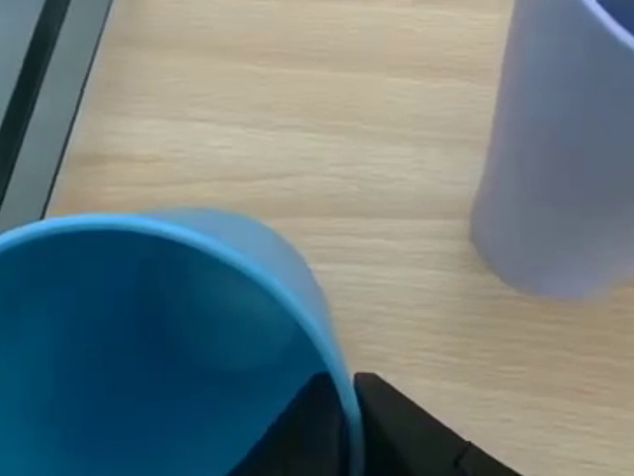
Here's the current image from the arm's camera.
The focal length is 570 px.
- How much lateral travel brings the tool tip in line with the blue cup? No need to be exact. Use a full sentence.
- The arm's lateral step to align the jaws with the blue cup is 58 millimeters to the left.
- What's the along-axis gap between the gripper tips and the blue cup? No need to be exact. Use a full sentence.
- In the pointing direction, the distance still to close between the jaws and the blue cup is 41 millimeters.
